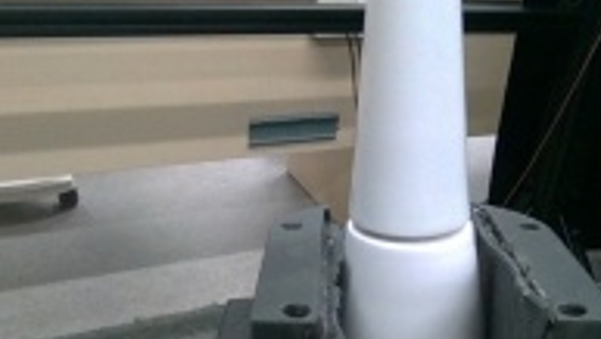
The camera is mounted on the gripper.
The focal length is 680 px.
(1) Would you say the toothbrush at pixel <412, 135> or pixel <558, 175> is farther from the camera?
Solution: Pixel <558, 175>
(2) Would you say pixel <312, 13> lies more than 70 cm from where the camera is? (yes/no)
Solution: Yes
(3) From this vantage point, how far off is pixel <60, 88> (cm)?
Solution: 124 cm
